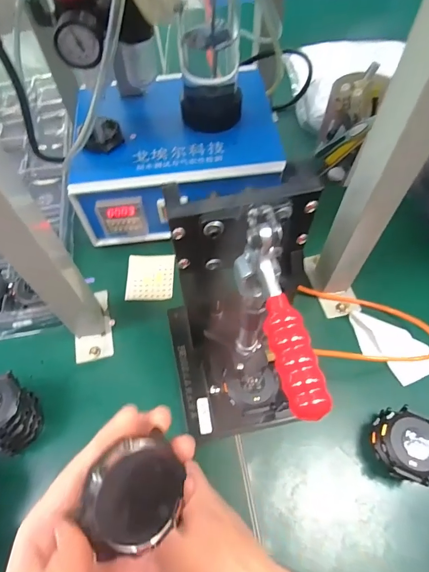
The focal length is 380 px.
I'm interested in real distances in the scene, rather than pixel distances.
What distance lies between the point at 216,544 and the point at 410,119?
314 millimetres

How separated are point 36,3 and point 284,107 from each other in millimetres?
375

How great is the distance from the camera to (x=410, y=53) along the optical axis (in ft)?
0.705

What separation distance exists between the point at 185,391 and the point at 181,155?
0.794 ft

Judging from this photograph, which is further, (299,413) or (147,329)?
(147,329)

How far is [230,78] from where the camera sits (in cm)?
38.2

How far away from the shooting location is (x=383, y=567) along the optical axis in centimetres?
31.3

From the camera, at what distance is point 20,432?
13.35 inches

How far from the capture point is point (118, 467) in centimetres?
17.5

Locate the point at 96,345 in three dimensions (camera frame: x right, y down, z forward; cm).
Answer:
(-12.7, 6.4, 40.7)

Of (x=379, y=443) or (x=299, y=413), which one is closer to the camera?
(x=299, y=413)

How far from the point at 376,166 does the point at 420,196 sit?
9.71 inches

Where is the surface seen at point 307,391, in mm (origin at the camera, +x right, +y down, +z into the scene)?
(44, 50, 184)

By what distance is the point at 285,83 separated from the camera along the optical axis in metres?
0.596

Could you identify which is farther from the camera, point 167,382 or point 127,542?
point 167,382

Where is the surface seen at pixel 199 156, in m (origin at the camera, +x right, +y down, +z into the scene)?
(-0.016, -0.138, 0.395)

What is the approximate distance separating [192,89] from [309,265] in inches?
9.16

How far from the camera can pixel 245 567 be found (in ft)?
0.939

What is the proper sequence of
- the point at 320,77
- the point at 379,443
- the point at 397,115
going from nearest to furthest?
the point at 397,115, the point at 379,443, the point at 320,77

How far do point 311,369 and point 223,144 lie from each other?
29.3 cm

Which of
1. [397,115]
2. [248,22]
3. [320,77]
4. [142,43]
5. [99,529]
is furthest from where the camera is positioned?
[320,77]

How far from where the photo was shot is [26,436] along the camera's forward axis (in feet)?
1.146

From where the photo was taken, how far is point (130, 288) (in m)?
0.441
